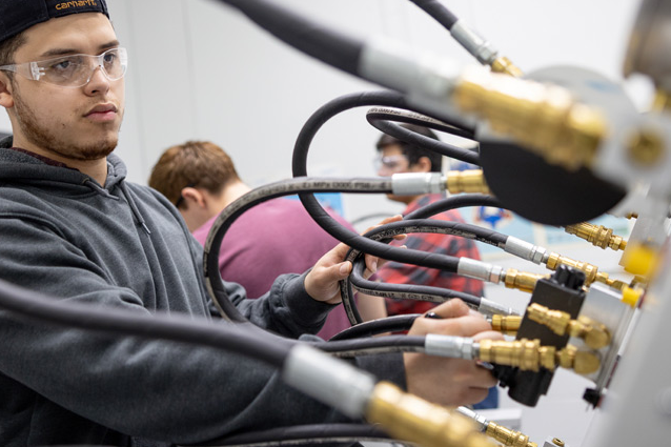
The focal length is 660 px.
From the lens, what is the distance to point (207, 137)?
3.66 metres

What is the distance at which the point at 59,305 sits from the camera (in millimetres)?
423

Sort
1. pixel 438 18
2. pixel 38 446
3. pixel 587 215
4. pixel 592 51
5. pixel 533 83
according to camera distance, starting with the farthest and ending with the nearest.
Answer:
pixel 592 51, pixel 38 446, pixel 438 18, pixel 587 215, pixel 533 83

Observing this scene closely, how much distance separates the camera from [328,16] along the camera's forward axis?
3.33 metres

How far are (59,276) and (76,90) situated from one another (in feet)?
1.23

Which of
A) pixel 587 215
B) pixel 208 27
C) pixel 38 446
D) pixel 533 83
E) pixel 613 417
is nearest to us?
pixel 613 417

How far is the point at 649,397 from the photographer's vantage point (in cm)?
30

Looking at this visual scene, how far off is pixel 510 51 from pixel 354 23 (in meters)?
0.82

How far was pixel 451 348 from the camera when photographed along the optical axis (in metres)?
0.46

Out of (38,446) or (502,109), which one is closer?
(502,109)

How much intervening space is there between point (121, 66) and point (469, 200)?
62 cm

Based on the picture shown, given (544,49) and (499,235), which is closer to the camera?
(499,235)

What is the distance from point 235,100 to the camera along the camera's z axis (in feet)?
11.8

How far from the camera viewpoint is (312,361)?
1.21 ft

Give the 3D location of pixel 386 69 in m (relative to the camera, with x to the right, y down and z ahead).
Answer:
(0.03, -0.08, 0.35)

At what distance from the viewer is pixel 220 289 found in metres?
0.69

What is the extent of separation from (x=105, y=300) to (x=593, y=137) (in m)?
0.50

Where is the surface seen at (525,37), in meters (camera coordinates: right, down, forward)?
(0.86, -0.85, 2.93)

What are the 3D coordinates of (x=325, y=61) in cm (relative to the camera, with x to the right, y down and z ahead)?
(-1, -10, 39)

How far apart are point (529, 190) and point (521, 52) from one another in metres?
2.68

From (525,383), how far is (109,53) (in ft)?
2.66

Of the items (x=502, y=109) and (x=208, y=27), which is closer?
(x=502, y=109)

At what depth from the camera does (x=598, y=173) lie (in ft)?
1.39
